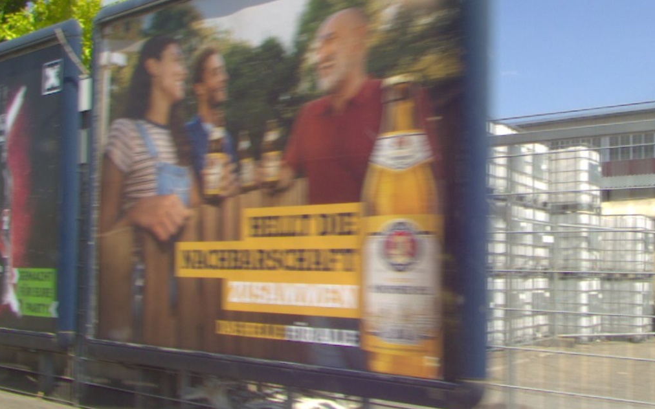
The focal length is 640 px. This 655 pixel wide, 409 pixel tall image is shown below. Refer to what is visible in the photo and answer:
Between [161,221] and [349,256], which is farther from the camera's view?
[161,221]

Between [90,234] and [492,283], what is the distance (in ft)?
12.4

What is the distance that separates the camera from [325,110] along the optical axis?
4.14 meters

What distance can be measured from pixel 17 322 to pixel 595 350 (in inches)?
308

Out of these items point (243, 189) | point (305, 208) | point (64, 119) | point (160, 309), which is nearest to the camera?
point (305, 208)

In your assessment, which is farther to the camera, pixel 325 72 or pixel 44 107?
pixel 44 107

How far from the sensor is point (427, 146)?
3.61 metres

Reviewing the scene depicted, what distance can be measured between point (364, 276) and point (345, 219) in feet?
1.23

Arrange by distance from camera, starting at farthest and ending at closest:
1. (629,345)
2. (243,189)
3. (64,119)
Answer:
(629,345), (64,119), (243,189)

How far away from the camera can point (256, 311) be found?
14.5 feet

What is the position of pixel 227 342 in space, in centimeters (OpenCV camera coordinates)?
(-68, 92, 458)

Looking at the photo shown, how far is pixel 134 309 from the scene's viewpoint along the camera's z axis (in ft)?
17.5

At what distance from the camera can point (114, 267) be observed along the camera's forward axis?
18.3 feet

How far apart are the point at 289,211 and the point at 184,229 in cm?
109

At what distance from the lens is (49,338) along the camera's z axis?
607 centimetres

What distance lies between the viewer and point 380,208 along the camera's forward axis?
380 cm

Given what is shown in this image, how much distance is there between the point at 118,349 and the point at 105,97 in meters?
2.03

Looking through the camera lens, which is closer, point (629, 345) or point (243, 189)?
point (243, 189)

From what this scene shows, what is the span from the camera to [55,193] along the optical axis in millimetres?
6229

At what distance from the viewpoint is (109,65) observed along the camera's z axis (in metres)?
5.81

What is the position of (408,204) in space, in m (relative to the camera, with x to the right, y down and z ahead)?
(0.47, 0.00, 3.71)

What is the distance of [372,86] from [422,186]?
2.34 feet

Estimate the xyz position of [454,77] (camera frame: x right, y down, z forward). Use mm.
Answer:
(701, -673, 3487)
